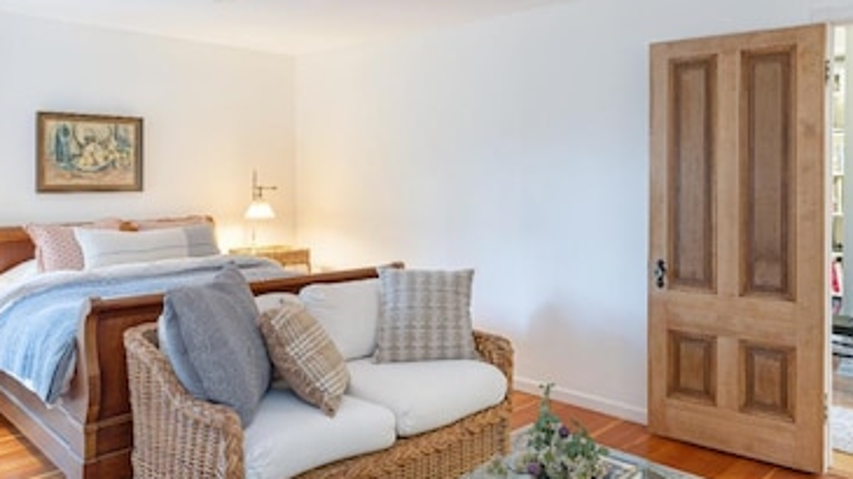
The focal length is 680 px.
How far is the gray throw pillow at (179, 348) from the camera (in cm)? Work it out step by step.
Endpoints: (164, 296), (199, 399)
Real size ≈ 39.5 cm
Apparent size = sqrt((199 - 164)^2 + (399 - 296)^2) = 109 px
Distance from the camera = focal length * real size / apparent size = 680 * 39.5 / 109 = 246.4 cm
